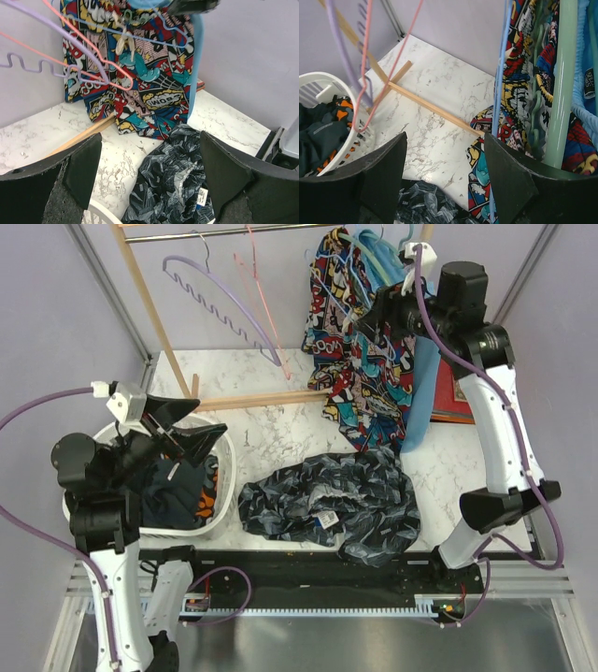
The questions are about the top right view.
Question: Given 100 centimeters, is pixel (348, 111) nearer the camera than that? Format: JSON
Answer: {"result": true}

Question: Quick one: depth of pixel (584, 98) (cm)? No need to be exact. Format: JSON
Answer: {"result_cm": 22}

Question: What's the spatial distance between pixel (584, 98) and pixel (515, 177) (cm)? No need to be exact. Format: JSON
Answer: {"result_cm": 20}

